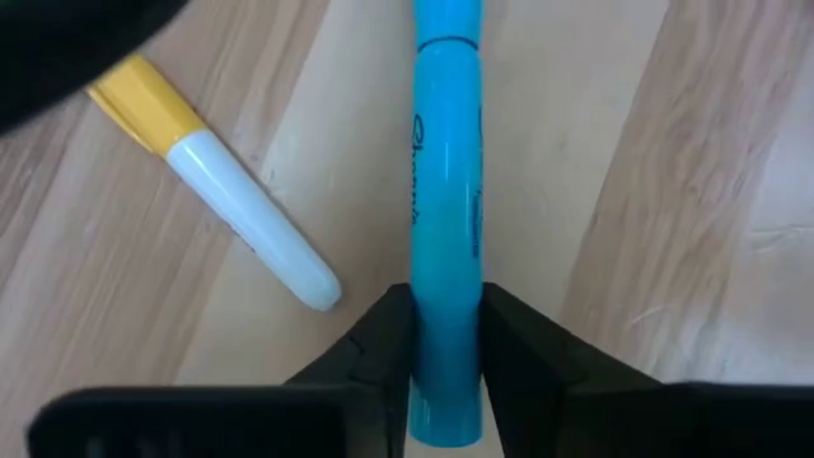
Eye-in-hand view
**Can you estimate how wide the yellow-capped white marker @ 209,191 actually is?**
0.011 m

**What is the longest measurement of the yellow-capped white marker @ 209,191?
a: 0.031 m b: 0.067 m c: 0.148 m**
b

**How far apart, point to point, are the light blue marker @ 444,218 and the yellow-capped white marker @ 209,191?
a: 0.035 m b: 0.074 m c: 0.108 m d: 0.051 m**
d

